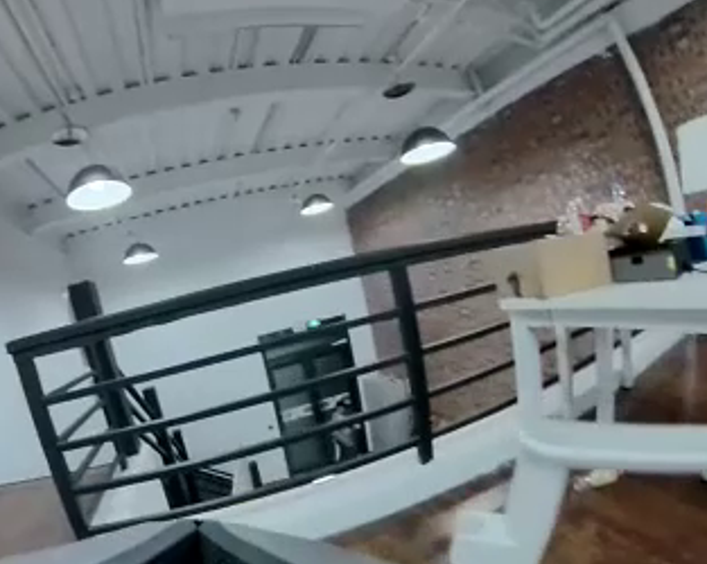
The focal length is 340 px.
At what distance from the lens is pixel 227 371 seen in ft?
18.94

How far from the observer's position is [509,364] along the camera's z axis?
1696 mm

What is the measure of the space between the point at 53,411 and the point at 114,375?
2215 mm

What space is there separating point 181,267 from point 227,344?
1660 millimetres

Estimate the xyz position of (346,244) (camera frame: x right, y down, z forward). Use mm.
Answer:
(-123, -754, 7285)

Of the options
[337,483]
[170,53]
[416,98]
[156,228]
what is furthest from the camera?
[156,228]

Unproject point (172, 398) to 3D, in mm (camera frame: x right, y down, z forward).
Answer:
(-3089, 2038, 5198)

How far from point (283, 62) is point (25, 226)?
3.75 m

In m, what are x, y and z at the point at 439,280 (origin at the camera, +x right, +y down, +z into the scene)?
(1.301, -0.030, 5.581)

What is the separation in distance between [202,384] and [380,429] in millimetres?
3614

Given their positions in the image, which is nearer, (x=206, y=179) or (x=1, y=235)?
(x=1, y=235)

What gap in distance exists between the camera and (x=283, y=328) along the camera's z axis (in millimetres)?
6476

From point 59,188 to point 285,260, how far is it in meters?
4.15

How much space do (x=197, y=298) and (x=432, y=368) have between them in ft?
17.42

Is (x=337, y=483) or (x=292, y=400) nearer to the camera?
(x=337, y=483)

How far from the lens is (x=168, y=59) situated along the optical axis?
2.37 metres

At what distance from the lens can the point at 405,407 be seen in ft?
4.55

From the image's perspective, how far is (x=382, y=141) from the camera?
19.283 ft

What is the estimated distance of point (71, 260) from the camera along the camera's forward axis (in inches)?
184.35

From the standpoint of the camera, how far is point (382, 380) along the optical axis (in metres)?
6.82

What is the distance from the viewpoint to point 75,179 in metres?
1.89

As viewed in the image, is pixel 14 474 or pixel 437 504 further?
pixel 14 474

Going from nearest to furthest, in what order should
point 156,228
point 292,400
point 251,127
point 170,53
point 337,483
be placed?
point 337,483
point 170,53
point 251,127
point 156,228
point 292,400
